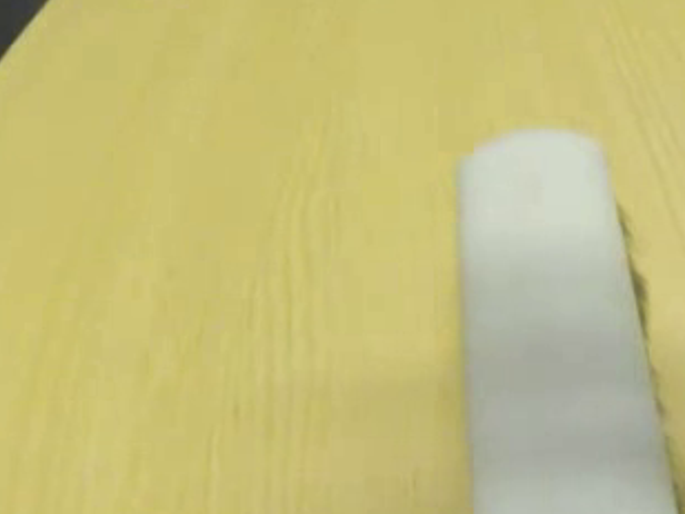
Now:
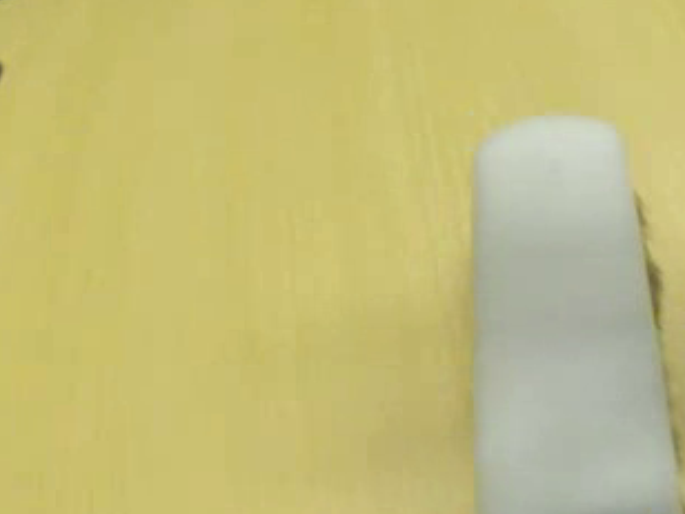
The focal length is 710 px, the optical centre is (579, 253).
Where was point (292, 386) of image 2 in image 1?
[501, 115]
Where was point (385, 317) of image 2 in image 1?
[577, 77]
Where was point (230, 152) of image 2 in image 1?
out of view
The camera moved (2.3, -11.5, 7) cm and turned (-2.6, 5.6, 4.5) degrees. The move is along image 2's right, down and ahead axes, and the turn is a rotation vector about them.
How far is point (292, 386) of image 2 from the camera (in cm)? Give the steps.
Same point in image 1: (501, 115)
Lens distortion: too large to triangulate
Depth by eye ≈ 19.6 cm
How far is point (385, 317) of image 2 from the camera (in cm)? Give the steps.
Same point in image 1: (577, 77)
Lens distortion: too large to triangulate
Depth by eye ≈ 20.7 cm
